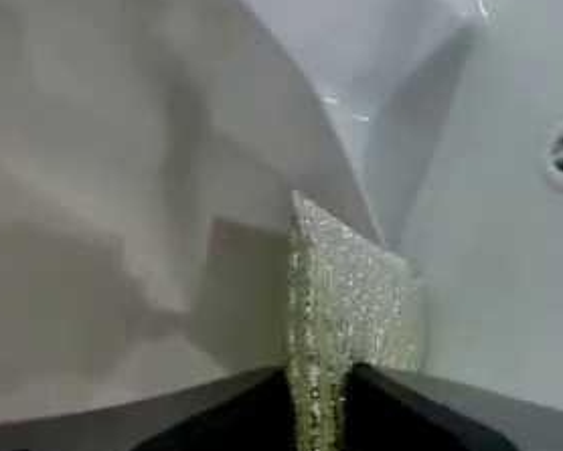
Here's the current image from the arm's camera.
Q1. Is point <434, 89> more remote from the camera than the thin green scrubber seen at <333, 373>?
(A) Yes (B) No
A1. A

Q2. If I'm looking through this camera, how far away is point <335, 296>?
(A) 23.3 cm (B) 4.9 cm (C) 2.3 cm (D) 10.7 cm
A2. D

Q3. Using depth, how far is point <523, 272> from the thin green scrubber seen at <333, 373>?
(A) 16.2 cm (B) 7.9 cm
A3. B

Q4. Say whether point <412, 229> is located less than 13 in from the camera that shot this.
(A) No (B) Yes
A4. B

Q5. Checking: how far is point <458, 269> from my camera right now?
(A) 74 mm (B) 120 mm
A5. B

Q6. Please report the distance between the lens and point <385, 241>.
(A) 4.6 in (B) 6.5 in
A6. B

